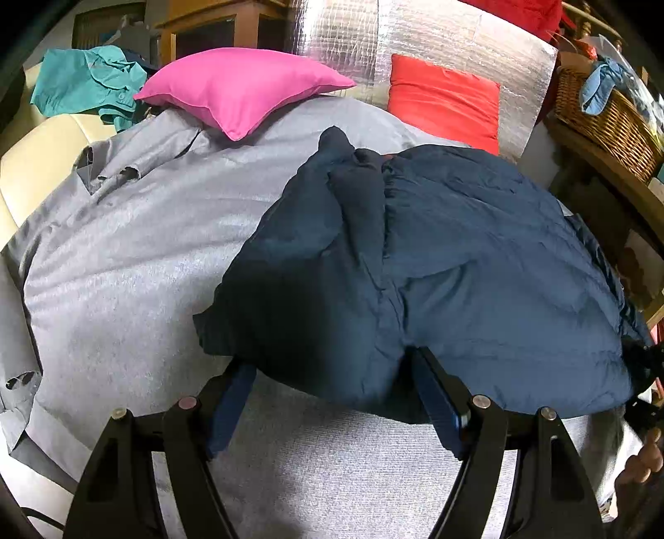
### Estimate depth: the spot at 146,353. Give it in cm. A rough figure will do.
15

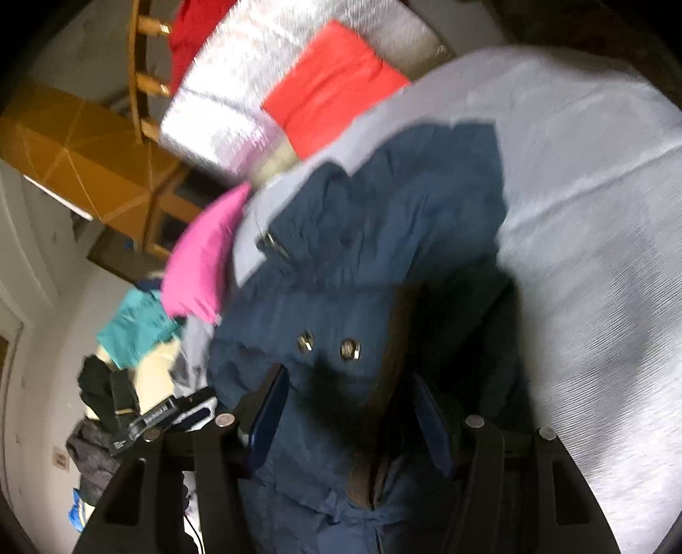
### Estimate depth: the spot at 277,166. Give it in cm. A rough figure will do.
88

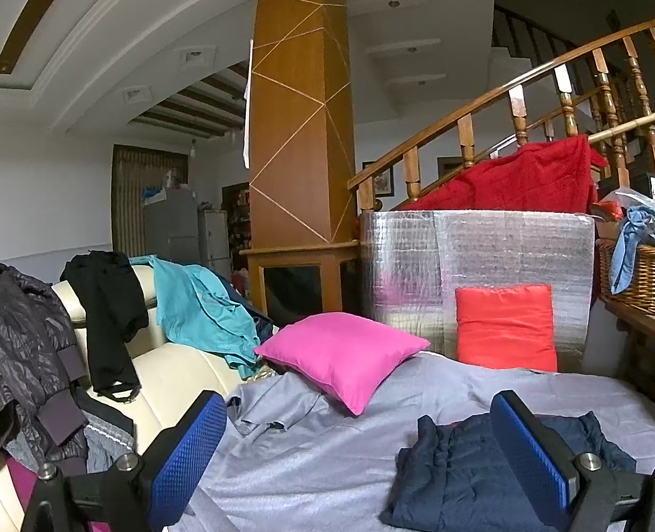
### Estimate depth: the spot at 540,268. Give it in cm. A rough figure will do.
111

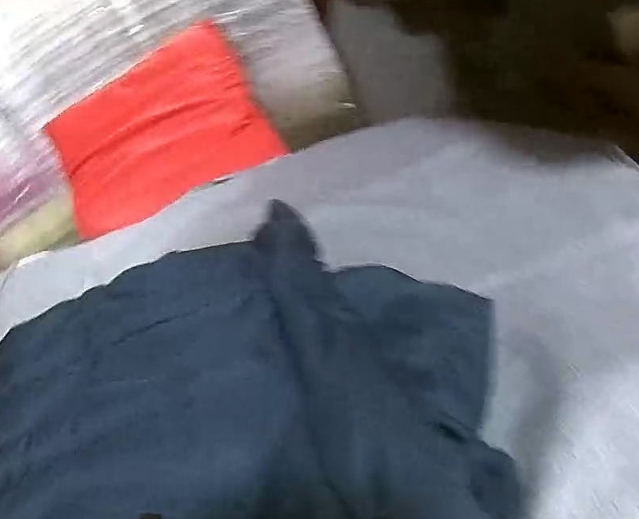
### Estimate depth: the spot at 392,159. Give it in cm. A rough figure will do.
59

